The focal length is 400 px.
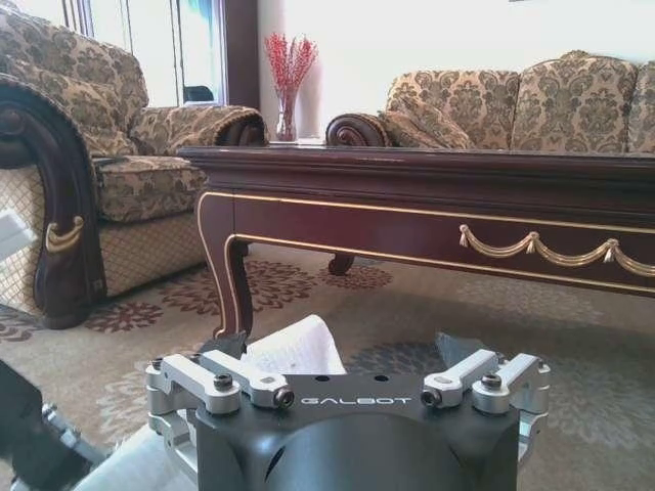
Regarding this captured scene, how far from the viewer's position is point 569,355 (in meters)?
1.032

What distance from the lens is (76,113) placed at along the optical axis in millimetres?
1507

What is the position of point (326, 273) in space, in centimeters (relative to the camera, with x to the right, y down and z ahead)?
(1.7, 10.6, 164.9)

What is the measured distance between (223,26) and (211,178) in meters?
2.347

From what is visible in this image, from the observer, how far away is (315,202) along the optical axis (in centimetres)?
81.6

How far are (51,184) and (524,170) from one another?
1108 millimetres

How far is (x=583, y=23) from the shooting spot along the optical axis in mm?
2233

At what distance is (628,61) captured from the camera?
6.665ft

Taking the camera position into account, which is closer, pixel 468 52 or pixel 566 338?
pixel 566 338

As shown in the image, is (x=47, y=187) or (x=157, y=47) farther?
(x=157, y=47)

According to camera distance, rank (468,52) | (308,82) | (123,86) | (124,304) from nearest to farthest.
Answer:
(124,304) → (123,86) → (468,52) → (308,82)

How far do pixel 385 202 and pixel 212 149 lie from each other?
39.5 cm

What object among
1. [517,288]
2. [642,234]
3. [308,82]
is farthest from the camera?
[308,82]

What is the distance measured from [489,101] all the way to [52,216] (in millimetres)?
2169

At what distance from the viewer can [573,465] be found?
67.3cm

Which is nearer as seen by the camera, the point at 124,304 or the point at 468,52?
the point at 124,304

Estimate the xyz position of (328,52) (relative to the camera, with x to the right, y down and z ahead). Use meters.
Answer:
(0.038, -1.422, 2.905)

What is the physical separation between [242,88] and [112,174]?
2.082m

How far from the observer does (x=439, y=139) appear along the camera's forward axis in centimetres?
194.6

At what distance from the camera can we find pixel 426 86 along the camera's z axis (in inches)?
93.95

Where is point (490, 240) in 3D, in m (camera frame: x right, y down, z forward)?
(0.291, -0.012, 0.691)

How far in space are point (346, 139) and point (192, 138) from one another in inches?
29.82

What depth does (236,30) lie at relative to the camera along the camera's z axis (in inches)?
112.64
